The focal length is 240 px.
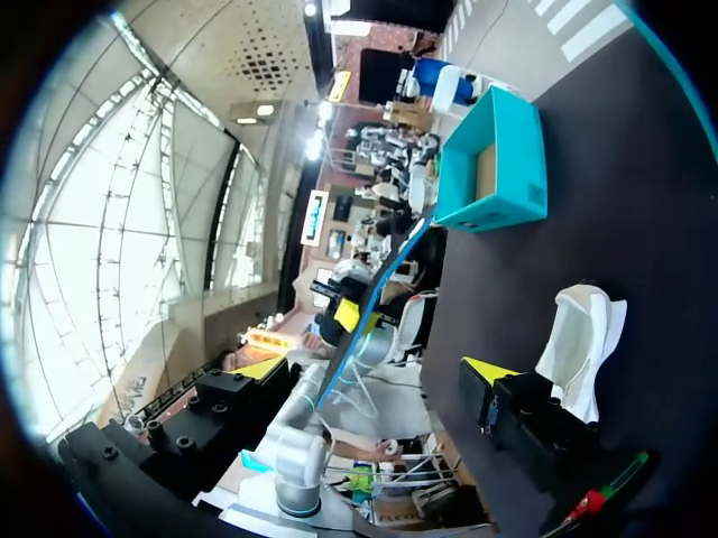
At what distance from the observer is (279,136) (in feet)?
17.50

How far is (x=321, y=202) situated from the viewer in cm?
663.4

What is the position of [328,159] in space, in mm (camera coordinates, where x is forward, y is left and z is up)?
(6079, 1329, 3316)

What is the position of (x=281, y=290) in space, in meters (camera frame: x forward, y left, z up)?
(7.346, 3.083, -0.495)

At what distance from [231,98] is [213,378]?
6.89 m

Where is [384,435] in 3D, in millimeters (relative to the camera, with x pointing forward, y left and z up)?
(872, -42, -705)

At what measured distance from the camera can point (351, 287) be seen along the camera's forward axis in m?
0.35

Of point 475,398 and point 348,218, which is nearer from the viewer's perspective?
point 475,398

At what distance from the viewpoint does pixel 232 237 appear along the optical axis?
555.7 cm

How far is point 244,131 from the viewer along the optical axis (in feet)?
15.53

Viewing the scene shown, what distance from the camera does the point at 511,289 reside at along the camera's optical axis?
0.49 meters

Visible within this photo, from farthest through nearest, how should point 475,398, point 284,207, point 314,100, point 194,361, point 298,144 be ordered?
point 284,207
point 298,144
point 314,100
point 194,361
point 475,398

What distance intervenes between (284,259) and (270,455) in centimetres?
748.7

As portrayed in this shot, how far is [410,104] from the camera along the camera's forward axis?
4.11m

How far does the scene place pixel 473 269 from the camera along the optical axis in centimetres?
70.1

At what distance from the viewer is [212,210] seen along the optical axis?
4651mm

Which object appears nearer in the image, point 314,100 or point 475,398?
point 475,398

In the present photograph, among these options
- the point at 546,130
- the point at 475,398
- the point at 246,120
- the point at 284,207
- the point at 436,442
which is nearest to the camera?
the point at 475,398

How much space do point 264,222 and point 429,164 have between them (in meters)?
4.99

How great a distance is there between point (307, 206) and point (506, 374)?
7.31 meters

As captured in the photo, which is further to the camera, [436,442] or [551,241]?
[436,442]

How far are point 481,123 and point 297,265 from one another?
7272 millimetres

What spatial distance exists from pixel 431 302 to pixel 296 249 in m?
6.38
